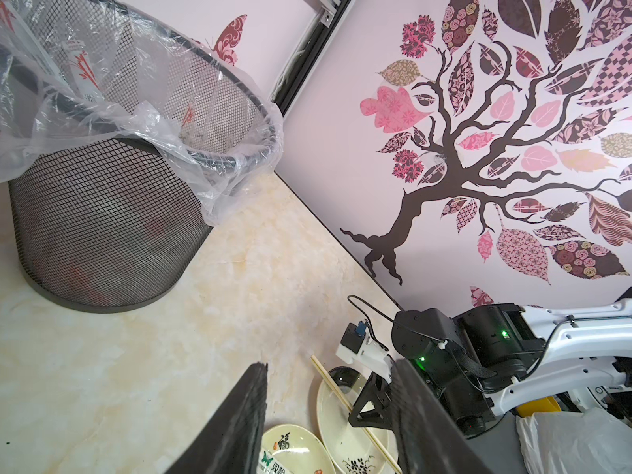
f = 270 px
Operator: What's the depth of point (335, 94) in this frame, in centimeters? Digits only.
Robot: 75.1
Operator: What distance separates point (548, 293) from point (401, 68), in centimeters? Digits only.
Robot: 66.1
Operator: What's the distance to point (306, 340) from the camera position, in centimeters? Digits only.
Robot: 50.8
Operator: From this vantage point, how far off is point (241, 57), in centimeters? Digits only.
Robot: 61.5
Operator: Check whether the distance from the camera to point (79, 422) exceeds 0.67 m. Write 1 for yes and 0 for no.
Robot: 0
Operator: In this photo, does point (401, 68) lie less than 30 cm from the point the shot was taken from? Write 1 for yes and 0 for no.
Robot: 0
